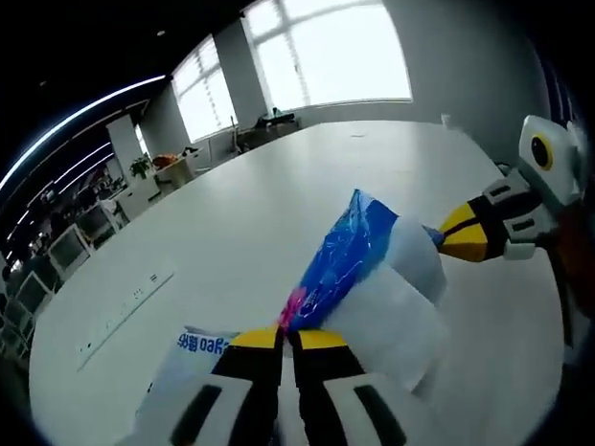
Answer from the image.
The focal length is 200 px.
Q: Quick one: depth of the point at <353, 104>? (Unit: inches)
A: The distance from the camera to the point at <353, 104> is 67.4 in.
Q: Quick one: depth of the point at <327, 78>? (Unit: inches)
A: The distance from the camera to the point at <327, 78> is 70.3 in.
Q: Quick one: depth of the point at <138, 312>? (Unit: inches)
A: The distance from the camera to the point at <138, 312> is 8.5 in.
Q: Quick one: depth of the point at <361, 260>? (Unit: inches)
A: The distance from the camera to the point at <361, 260> is 4.1 in.
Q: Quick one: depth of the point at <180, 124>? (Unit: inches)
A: The distance from the camera to the point at <180, 124> is 142.9 in.
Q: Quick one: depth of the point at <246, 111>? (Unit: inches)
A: The distance from the camera to the point at <246, 111> is 105.6 in.
